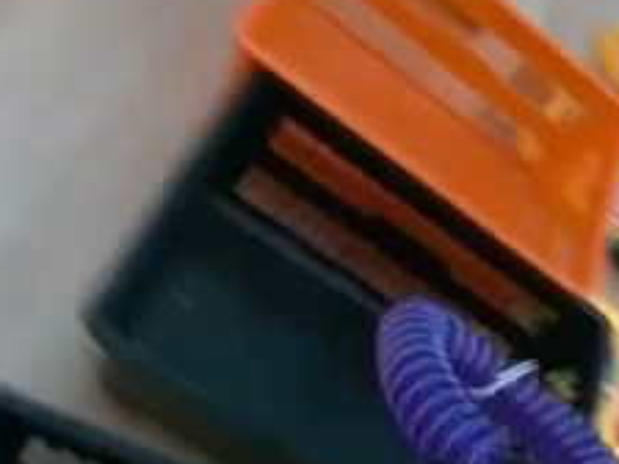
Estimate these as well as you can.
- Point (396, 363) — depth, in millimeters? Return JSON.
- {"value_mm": 124}
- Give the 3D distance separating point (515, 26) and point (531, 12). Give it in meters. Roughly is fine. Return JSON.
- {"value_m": 0.12}
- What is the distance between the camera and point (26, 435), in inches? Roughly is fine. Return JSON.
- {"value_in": 8}
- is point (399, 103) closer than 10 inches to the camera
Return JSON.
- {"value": false}
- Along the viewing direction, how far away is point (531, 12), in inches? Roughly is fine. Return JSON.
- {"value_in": 19}
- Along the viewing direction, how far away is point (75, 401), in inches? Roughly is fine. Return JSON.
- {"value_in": 11}
